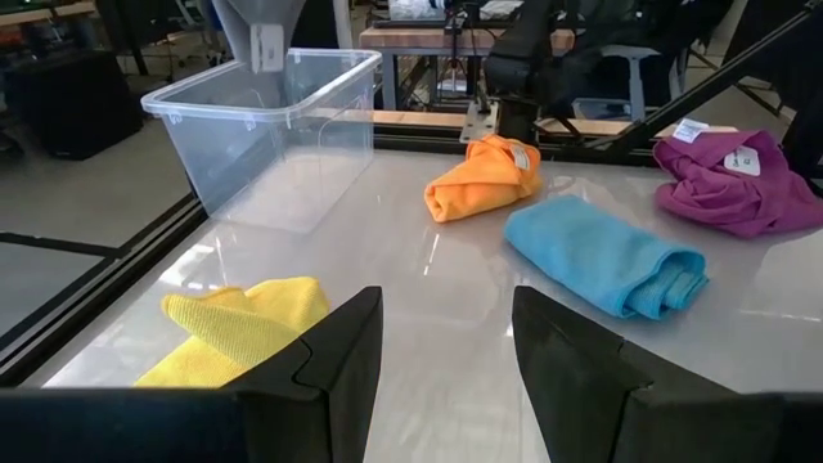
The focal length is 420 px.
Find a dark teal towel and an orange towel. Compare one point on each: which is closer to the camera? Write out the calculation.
Dark teal towel: pixel (633, 272), depth ≈ 35.4 cm
Orange towel: pixel (495, 178), depth ≈ 47.2 cm
Comparison: 35.4 < 47.2
Answer: dark teal towel
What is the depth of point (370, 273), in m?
0.416
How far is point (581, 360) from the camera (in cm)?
7.2
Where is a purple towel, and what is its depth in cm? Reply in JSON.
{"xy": [750, 205], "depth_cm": 42.4}
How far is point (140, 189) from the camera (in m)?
2.525
